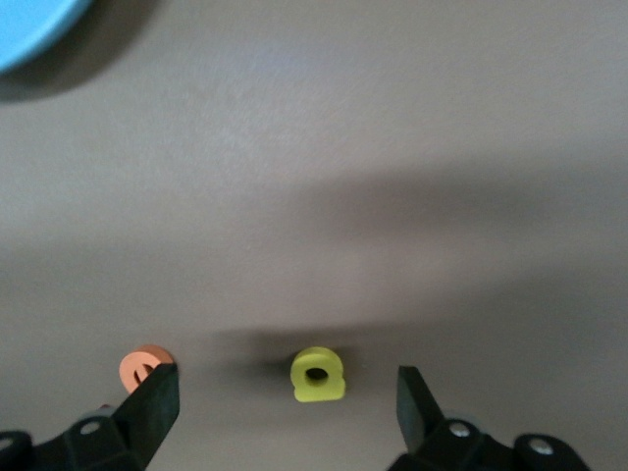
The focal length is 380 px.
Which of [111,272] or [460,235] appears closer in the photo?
[460,235]

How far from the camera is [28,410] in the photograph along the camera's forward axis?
0.21 metres

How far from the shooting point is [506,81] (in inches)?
6.04

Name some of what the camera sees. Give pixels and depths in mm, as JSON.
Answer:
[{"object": "blue plate", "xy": [29, 26], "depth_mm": 153}]

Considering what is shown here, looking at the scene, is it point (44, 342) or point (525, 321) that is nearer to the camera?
point (525, 321)

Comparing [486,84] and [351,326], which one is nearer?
[486,84]

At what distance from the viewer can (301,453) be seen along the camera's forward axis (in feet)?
0.64

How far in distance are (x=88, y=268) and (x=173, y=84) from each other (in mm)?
99

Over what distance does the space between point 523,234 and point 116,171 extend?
0.19 metres

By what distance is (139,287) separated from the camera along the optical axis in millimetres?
187

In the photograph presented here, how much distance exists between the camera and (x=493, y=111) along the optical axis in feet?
0.51

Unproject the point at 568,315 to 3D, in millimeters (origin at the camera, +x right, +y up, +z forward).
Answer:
(112, -35, 168)

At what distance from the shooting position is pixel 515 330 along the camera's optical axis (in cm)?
17.1

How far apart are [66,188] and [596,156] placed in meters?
0.24

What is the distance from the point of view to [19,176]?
0.602ft

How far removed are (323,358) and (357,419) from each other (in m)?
0.04

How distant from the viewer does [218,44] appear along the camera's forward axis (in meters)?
0.16

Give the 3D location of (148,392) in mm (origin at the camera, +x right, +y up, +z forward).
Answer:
(-56, -52, 126)
